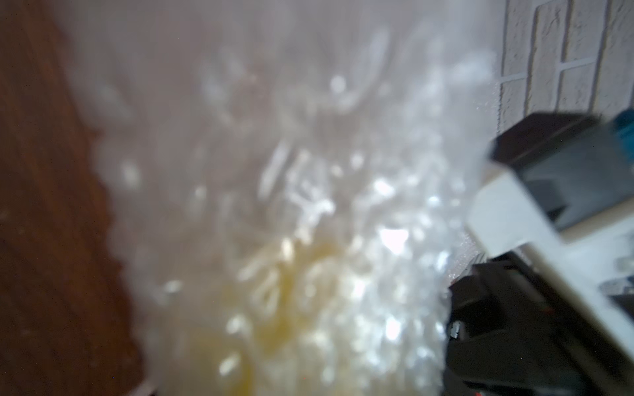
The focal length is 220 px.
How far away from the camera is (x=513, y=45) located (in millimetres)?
430

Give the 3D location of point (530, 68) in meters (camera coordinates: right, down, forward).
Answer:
(0.445, -0.257, 0.455)

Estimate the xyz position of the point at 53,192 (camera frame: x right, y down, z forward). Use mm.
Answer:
(-75, -3, 64)

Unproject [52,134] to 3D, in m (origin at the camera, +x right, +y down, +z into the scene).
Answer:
(-0.076, -0.019, 0.065)

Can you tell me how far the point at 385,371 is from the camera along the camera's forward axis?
0.058 m

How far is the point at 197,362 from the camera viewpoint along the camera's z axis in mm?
64

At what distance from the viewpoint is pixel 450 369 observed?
0.405 ft

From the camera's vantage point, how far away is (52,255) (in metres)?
0.064

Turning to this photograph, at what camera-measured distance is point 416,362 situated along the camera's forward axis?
7.2cm

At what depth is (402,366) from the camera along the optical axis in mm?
80

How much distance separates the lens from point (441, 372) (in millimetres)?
81

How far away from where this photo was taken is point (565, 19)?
1.439 feet
